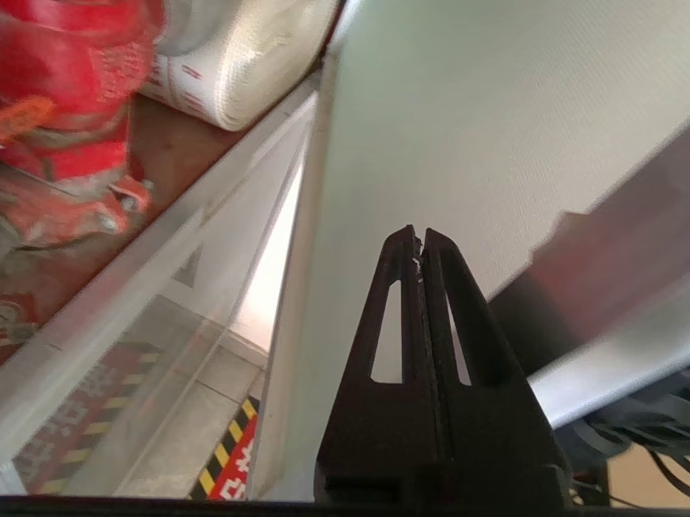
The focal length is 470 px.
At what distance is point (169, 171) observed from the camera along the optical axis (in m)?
0.455

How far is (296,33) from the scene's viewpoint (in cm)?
54.5

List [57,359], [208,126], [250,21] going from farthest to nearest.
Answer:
[208,126] → [250,21] → [57,359]

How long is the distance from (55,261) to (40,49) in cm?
16.6

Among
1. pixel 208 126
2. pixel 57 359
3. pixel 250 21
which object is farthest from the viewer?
pixel 208 126

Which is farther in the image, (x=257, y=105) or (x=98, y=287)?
(x=257, y=105)

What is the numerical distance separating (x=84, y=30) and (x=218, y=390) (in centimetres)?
140.6

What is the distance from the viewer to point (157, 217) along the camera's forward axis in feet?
1.415

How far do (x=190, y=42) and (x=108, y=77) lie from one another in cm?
10.7

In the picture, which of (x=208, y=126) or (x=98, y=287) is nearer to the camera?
(x=98, y=287)

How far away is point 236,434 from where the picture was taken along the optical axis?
1.479m

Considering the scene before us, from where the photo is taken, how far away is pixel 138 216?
16.36 inches

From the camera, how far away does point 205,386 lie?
1523 millimetres

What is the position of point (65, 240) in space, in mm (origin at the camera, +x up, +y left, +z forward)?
(13, 212, 381)

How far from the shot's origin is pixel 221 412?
150.0cm

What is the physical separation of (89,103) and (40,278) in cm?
14.0

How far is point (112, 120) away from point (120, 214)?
0.300 feet

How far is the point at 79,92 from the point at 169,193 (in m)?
0.163

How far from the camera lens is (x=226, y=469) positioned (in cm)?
140.3

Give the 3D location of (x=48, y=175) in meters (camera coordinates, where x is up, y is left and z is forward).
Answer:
(0.055, 0.198, 0.336)

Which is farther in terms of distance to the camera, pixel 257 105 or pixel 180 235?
pixel 257 105

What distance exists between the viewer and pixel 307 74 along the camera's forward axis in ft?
2.186

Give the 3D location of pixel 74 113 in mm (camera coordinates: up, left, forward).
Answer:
(86, 161, 299)
